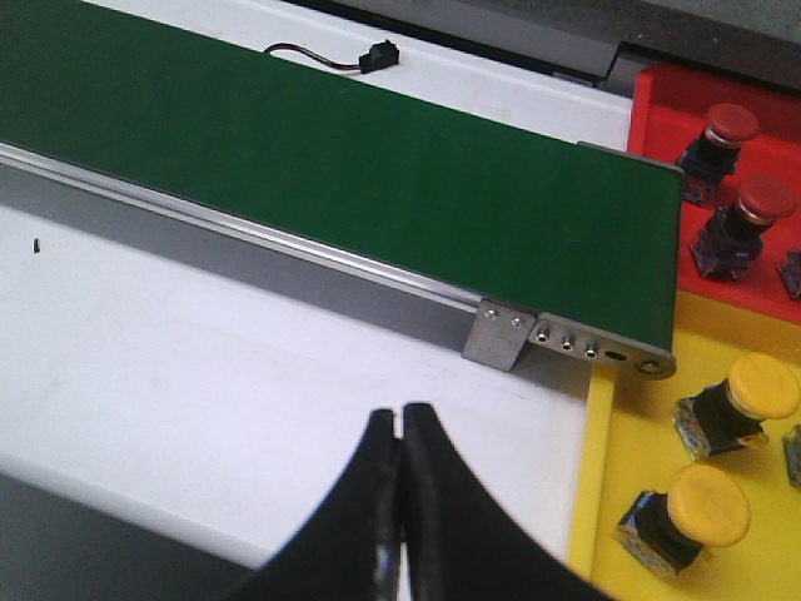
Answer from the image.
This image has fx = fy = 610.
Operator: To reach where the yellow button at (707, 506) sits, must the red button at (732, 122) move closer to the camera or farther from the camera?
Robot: Closer
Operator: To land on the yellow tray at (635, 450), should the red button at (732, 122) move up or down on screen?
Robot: Down
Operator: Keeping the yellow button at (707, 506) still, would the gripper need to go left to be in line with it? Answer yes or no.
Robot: No
